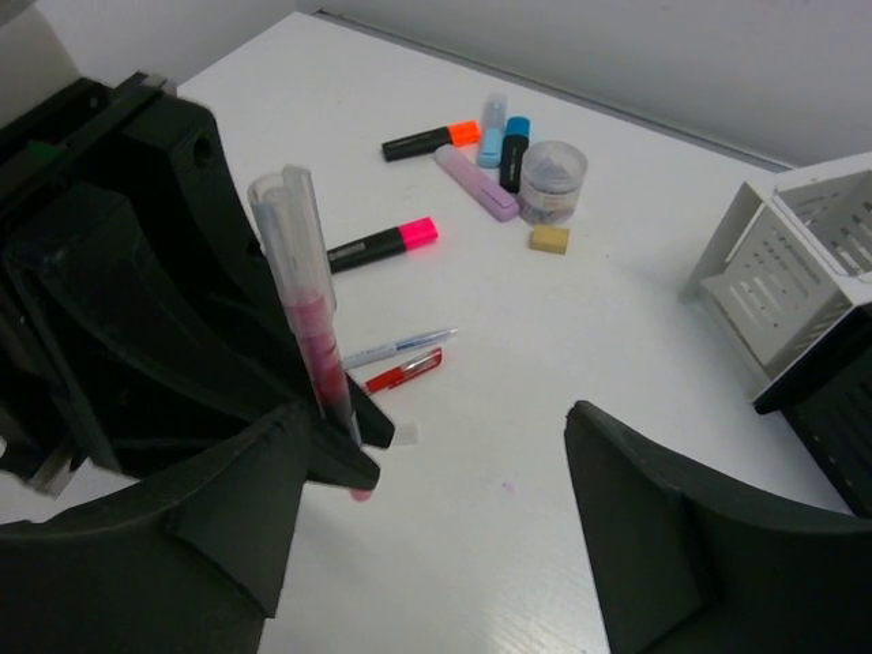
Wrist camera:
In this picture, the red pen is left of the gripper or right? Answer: Left
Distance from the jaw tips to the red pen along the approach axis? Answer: 17.5 centimeters
